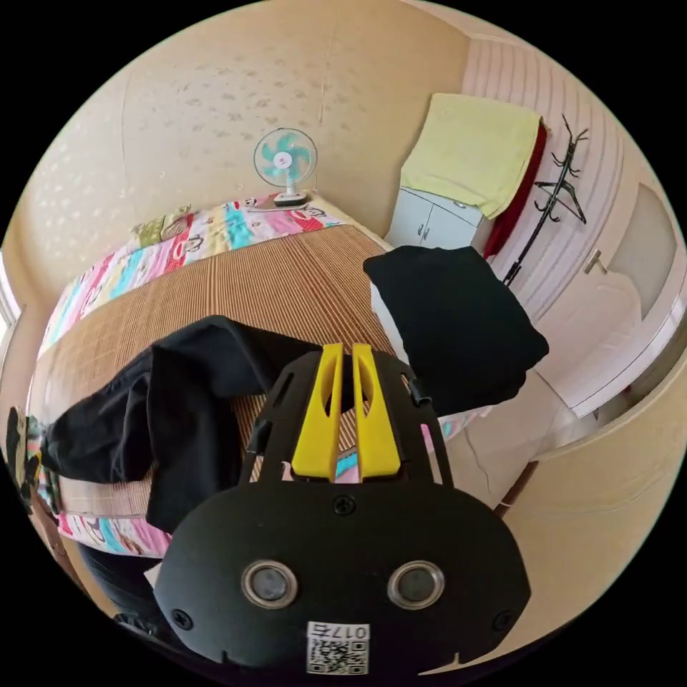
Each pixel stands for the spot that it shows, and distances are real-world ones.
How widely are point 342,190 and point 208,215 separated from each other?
2.726 ft

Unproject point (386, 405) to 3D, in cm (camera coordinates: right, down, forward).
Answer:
(1.8, 2.3, 8.0)

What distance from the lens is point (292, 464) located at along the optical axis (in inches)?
2.33

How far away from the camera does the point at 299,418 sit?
0.243ft

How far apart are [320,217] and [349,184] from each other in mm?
561

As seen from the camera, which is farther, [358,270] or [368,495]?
[358,270]

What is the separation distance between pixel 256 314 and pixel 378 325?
0.286 meters

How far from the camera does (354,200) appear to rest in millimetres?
1125

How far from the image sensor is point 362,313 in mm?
456

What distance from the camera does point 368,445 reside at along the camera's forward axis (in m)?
0.065

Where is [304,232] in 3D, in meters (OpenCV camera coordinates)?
(-0.152, -0.451, 0.681)

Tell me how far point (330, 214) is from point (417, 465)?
99.5 centimetres

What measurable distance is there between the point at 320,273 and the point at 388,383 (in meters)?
0.508

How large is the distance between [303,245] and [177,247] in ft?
2.045

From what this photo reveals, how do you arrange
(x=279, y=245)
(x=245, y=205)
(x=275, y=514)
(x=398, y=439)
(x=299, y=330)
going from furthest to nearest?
(x=245, y=205)
(x=279, y=245)
(x=299, y=330)
(x=398, y=439)
(x=275, y=514)

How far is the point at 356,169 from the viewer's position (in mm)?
958

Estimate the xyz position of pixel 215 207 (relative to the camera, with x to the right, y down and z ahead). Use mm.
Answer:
(-773, -859, 873)

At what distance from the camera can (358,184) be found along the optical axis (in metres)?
1.041

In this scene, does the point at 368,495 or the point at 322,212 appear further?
the point at 322,212

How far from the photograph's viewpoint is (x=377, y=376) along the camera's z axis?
0.094 m

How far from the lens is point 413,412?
0.076 m

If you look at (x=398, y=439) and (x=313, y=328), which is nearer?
(x=398, y=439)

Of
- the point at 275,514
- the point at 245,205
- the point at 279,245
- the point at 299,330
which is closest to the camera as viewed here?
the point at 275,514
